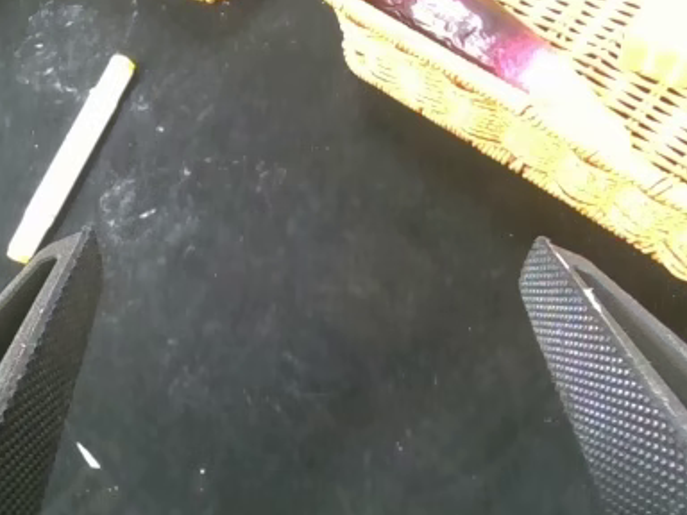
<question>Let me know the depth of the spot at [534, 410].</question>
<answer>Approximately 27.4cm.</answer>
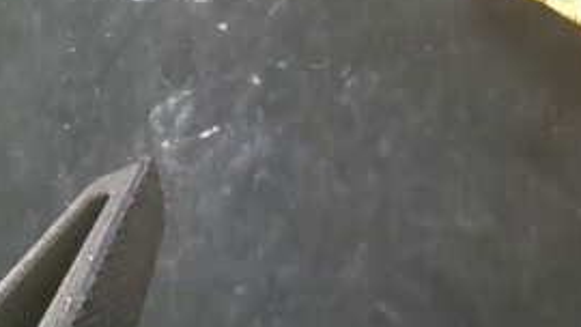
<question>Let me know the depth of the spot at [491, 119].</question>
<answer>Approximately 29.8cm.</answer>
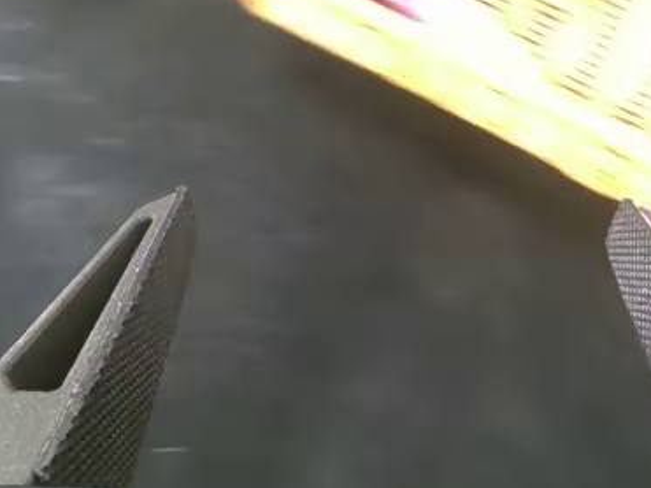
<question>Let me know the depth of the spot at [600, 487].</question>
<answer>Approximately 24.0cm.</answer>
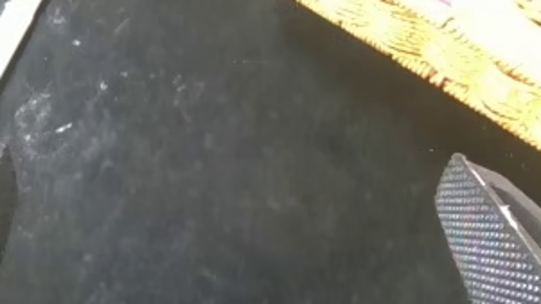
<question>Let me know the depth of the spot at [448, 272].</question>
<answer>Approximately 27.9cm.</answer>
